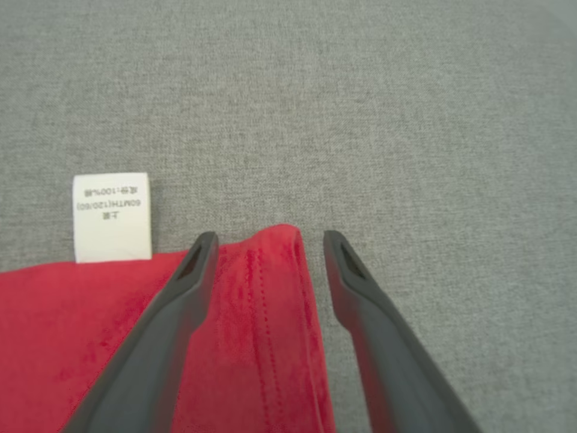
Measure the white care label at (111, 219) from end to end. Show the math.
True span ≈ 3.2 cm
Endpoints: (110, 174), (113, 260)
Span in pixels = √((113 − 110)² + (260 − 174)²) = 86 px
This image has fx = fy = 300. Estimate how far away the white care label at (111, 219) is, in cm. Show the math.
Distance from the camera = focal length × true span / span in pixels = 300 × 3.2 / 86 = 11.2 cm
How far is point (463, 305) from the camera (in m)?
0.120
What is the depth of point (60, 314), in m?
0.104
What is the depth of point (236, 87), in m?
0.144
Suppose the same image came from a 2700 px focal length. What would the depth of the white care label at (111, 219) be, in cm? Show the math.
Distance from the camera = focal length × true span / span in pixels = 2700 × 3.2 / 86 = 100.5 cm
